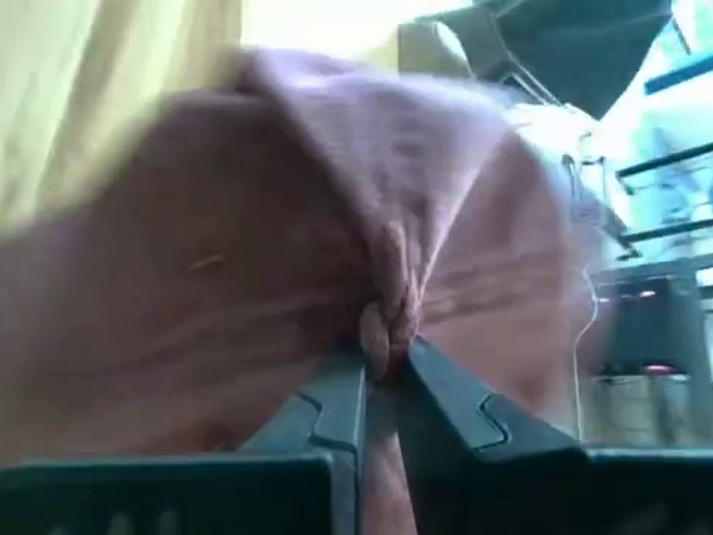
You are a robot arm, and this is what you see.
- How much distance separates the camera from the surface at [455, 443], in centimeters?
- Somewhere near 6.4 centimeters.
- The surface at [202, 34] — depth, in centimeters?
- Looks like 30.7 centimeters.
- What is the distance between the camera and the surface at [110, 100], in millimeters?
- Close to 257 millimeters.
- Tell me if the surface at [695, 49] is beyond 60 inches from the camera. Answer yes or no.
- Yes.
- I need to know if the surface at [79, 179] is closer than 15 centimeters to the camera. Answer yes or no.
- No.
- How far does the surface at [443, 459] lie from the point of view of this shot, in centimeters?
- The depth is 6.9 centimeters.
